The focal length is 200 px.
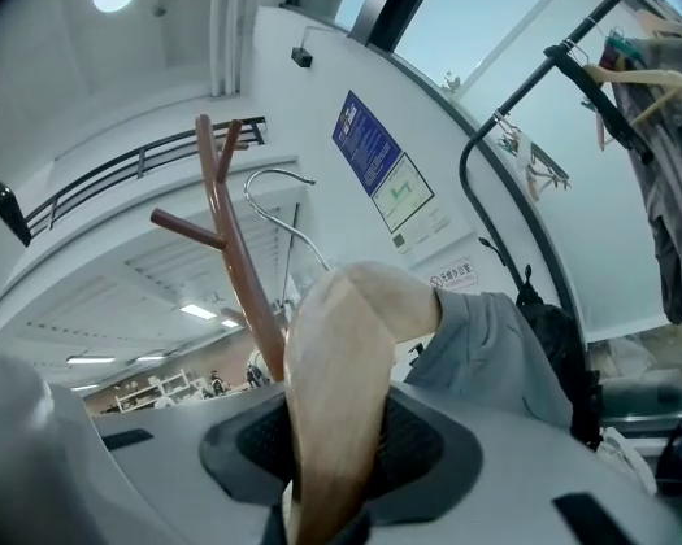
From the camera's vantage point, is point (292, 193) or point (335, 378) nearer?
point (335, 378)

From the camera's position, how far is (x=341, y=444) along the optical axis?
74 millimetres

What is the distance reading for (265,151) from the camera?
4.755ft

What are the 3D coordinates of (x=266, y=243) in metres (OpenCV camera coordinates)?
(-0.919, -0.363, 2.332)

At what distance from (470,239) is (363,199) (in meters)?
0.682

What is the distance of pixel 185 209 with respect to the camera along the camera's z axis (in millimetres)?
1244

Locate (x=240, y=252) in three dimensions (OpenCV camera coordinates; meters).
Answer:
(-0.123, -0.025, 0.226)

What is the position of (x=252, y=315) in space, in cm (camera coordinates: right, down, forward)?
(-10.2, 5.0, 21.2)

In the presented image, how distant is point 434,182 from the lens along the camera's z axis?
0.657 meters

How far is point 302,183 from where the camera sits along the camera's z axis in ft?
4.963

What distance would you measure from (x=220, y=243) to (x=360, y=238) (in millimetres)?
1094

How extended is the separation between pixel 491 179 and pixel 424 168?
274mm

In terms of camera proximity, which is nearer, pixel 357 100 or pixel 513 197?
pixel 513 197

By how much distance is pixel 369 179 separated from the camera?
986 millimetres

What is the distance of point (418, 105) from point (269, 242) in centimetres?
211.8

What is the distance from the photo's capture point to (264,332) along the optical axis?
208 millimetres

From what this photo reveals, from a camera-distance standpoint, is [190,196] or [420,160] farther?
[190,196]

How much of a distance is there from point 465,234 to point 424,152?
1.149 ft

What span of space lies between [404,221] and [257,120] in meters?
2.253

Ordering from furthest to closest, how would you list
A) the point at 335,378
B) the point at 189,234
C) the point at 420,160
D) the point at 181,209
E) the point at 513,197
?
the point at 181,209, the point at 420,160, the point at 513,197, the point at 189,234, the point at 335,378

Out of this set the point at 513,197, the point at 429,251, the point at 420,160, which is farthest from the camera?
the point at 429,251

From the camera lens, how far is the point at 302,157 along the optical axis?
1560 mm

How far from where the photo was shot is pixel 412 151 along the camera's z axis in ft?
2.265
